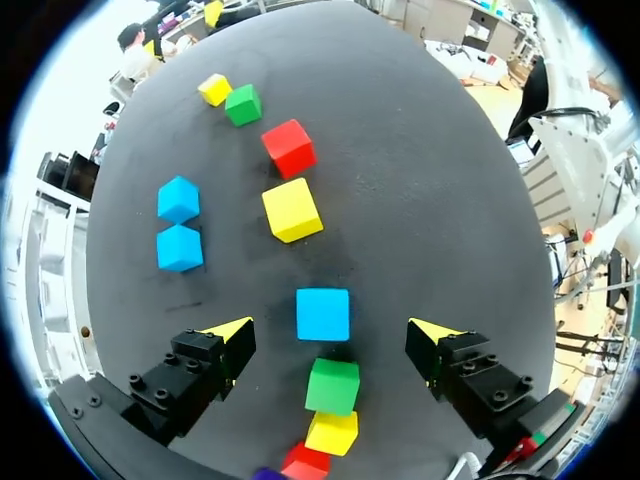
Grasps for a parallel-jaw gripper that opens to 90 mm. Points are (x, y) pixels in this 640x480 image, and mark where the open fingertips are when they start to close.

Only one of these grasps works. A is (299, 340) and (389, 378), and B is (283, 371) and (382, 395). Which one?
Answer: B

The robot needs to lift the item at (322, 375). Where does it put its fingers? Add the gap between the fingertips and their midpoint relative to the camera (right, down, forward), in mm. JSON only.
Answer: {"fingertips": [[297, 374], [370, 385]], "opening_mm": 53, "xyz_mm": [3, 98, 128]}

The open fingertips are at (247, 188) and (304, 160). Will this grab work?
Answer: No

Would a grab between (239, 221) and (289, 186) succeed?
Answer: No

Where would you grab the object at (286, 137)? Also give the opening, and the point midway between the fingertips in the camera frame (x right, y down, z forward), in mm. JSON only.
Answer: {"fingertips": [[264, 169], [320, 140]], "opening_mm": 52, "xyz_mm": [-31, -75, 162]}

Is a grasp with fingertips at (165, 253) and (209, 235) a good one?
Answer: Yes

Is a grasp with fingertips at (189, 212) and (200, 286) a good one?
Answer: No

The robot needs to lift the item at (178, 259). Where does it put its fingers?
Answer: [[161, 270], [218, 244]]

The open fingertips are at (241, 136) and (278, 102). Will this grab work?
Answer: No

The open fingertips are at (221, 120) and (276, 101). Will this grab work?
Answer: Yes

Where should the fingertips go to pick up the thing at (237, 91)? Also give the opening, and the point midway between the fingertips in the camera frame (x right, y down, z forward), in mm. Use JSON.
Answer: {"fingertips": [[225, 118], [269, 100]], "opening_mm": 52, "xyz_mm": [-89, -145, 179]}

